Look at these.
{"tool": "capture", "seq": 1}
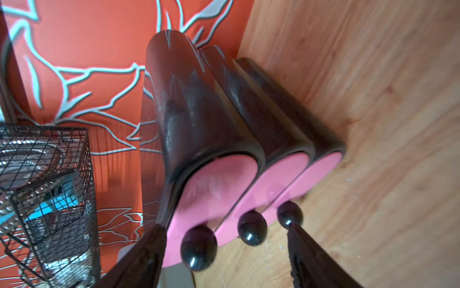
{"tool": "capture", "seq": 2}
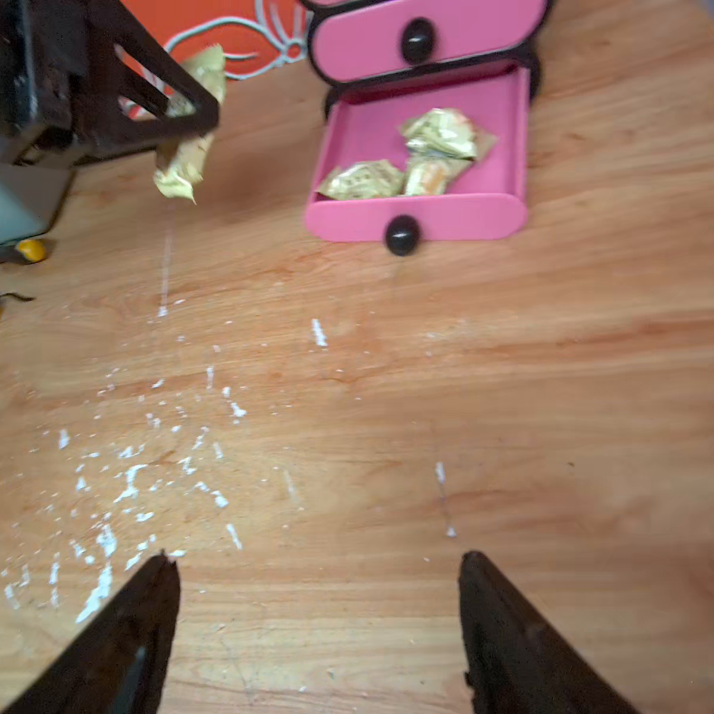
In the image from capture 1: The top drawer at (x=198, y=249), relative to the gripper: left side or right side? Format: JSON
{"result": "left"}
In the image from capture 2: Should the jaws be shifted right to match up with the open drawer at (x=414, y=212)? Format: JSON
{"result": true}
